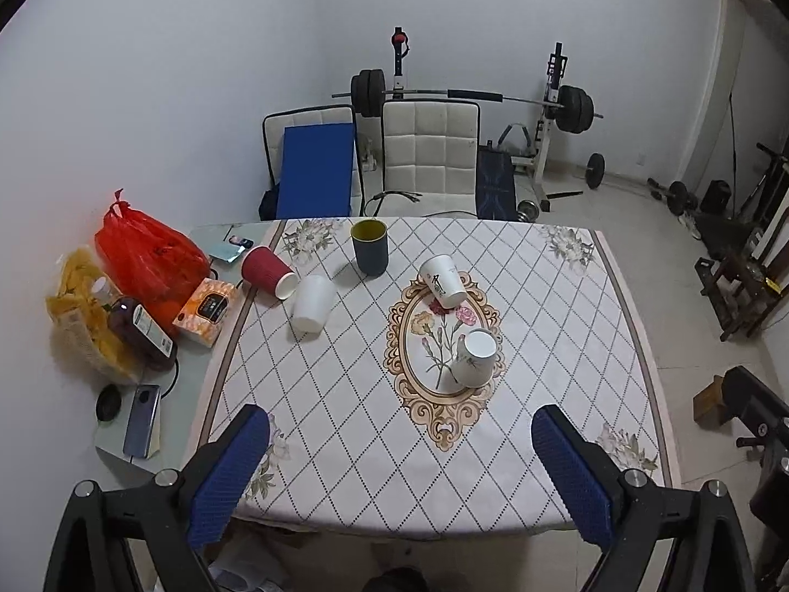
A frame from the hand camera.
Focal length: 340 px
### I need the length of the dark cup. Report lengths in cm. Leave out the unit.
12.6

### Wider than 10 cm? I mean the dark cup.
no

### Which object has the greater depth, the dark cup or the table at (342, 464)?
dark cup

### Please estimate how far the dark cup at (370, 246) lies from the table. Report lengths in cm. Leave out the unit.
39.7

